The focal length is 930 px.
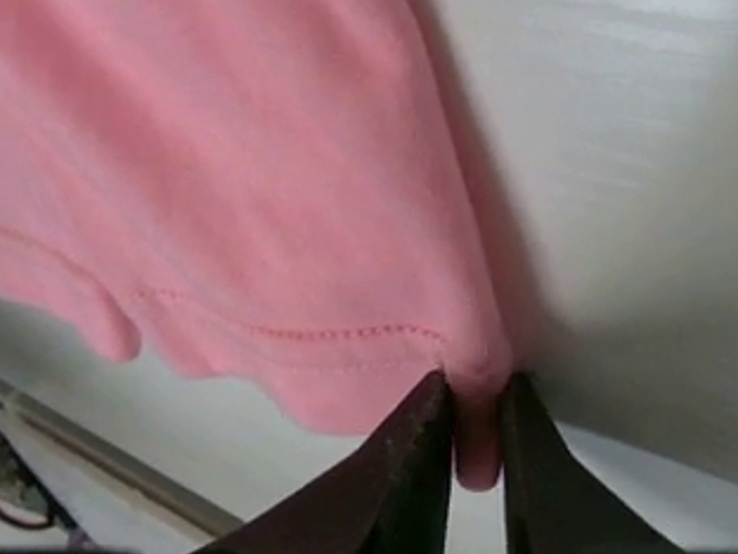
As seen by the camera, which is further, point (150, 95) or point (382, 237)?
point (150, 95)

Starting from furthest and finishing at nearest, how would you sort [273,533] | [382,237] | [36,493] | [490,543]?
[36,493] > [490,543] > [382,237] > [273,533]

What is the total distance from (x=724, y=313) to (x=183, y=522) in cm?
24.6

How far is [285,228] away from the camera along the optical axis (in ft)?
0.492

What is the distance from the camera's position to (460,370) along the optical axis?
14.0 cm

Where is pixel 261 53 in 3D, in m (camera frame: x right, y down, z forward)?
(-0.014, -0.030, 0.126)

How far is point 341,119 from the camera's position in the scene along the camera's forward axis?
123 mm

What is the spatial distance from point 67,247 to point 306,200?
0.317 feet

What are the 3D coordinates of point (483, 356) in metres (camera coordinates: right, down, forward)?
(0.017, 0.012, 0.137)

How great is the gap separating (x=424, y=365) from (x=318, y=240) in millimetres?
26

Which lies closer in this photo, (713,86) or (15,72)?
(713,86)

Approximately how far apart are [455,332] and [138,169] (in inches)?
2.58

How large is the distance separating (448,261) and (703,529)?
0.059 meters

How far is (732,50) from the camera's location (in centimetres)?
8.6

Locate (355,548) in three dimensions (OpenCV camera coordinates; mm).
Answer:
(-1, 23, 81)

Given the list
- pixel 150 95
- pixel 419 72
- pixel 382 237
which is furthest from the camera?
pixel 150 95

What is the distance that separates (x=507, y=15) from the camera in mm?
103

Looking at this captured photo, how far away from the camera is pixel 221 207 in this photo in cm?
15.8

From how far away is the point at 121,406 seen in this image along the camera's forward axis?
1.000ft

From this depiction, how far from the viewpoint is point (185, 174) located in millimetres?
160

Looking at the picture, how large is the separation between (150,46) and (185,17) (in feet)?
0.040

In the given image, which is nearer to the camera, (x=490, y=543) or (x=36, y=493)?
(x=490, y=543)

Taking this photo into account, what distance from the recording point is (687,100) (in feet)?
0.307
